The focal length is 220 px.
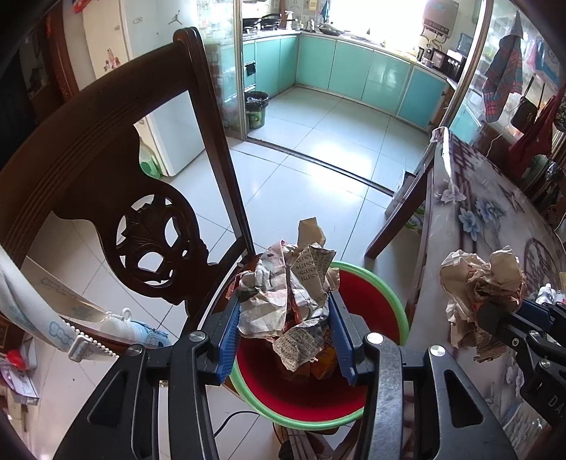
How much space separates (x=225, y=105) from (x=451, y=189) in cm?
157.1

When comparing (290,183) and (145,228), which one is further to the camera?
(290,183)

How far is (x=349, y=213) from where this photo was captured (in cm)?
121.0

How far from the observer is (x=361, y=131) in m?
1.701

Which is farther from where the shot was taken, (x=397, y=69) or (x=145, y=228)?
(x=397, y=69)

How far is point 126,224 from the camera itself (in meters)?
0.231

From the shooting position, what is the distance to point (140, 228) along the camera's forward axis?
248 mm

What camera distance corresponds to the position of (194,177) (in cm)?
131.7

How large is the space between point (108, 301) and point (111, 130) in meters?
1.112

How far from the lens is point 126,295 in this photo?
34.86 inches

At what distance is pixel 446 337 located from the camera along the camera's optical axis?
0.591ft

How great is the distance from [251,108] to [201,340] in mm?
1743

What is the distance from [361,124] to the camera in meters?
1.785

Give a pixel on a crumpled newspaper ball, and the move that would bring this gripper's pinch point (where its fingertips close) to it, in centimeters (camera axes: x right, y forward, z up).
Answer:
(290, 290), offset (0.4, -2.8, 1.0)

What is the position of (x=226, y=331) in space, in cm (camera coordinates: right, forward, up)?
(-2.4, 8.4, -3.9)

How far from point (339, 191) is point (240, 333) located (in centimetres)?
129.4

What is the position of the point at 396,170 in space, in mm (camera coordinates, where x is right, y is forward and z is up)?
(862, 1454, 526)

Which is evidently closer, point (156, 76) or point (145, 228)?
point (156, 76)
